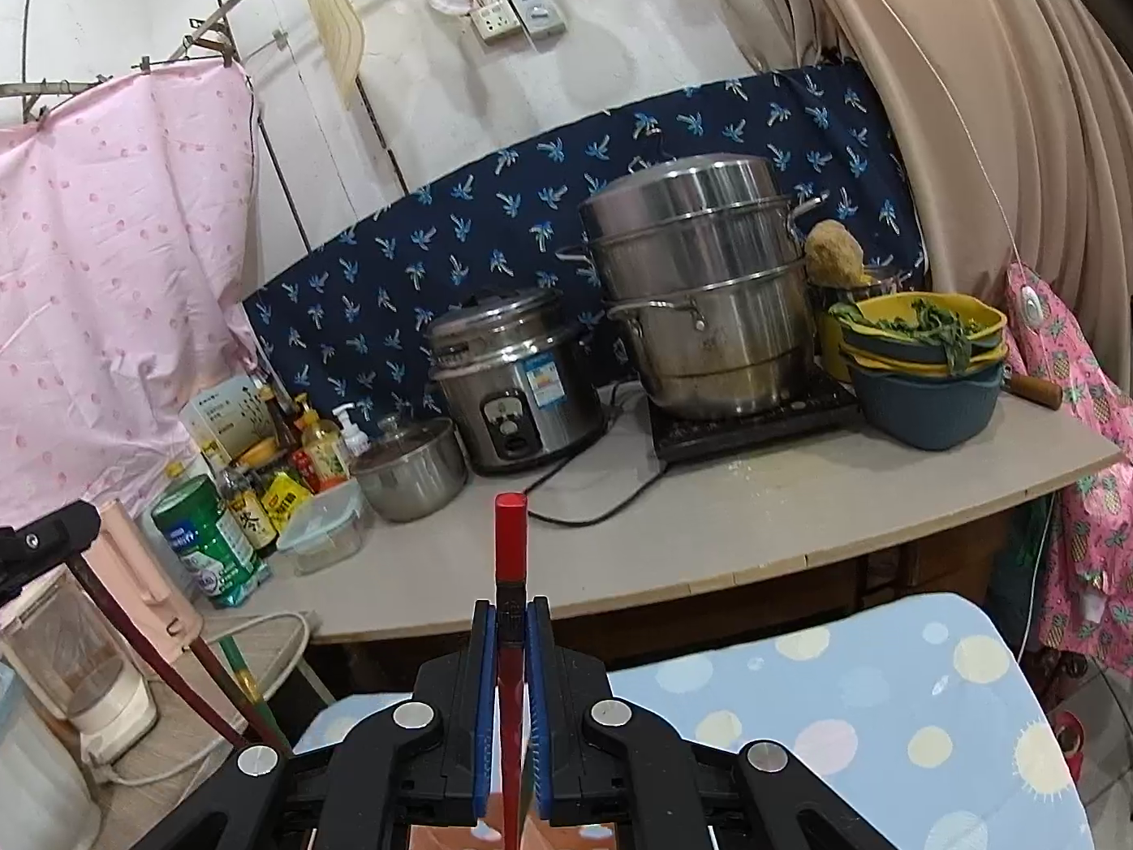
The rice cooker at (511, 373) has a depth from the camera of 70 centimetres.
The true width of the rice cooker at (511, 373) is 22 centimetres.
